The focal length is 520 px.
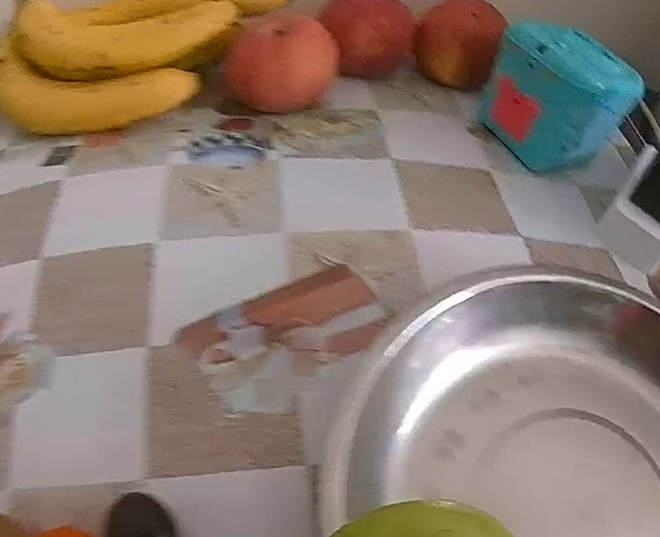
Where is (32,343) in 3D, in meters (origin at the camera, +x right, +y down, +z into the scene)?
(-0.145, 0.026, 0.223)

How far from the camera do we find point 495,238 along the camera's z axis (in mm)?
286

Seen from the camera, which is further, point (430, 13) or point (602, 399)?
point (430, 13)

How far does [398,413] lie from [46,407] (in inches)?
6.15

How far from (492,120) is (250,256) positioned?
200 mm

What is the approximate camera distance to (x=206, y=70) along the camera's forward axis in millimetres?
378

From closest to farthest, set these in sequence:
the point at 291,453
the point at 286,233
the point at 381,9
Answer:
1. the point at 291,453
2. the point at 286,233
3. the point at 381,9

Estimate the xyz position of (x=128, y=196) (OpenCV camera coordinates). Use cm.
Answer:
(-11.4, -4.7, 28.3)

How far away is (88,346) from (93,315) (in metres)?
0.017

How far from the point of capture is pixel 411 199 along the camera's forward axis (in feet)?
0.976

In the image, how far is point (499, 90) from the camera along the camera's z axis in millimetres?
330

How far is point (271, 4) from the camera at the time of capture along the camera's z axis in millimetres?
347

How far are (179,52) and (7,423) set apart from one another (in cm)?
24.1

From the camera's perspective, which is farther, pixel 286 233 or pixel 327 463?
pixel 286 233

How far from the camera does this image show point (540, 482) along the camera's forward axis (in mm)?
197

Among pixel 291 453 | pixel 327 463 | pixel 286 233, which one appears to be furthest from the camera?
pixel 286 233

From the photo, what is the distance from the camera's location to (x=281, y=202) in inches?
11.25

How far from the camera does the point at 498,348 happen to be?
0.231 metres

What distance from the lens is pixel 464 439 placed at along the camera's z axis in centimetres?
20.6

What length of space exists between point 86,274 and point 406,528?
0.693 ft

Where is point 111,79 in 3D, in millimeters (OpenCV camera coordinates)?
(-147, -136, 315)

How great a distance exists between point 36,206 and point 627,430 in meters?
0.349

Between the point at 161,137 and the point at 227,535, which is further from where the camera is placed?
the point at 161,137
